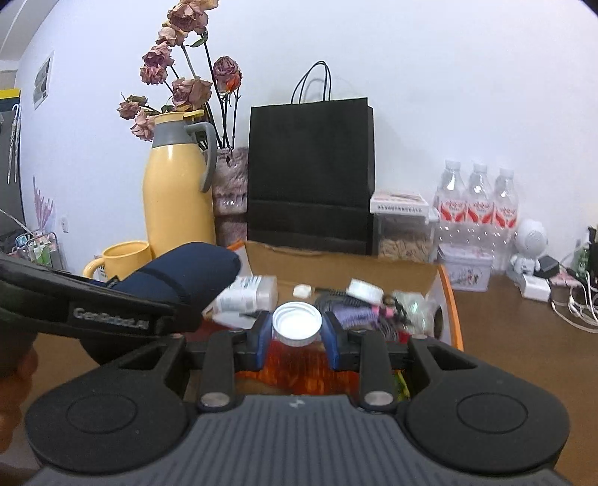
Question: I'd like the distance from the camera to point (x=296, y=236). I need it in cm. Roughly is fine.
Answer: 55 cm

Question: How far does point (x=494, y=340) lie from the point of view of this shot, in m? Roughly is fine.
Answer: 0.29 m

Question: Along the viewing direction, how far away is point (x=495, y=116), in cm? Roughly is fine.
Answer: 42 cm

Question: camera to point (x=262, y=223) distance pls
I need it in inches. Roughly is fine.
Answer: 23 in

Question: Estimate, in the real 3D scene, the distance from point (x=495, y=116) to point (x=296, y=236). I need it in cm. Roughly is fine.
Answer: 50 cm

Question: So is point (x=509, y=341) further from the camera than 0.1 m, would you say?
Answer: yes

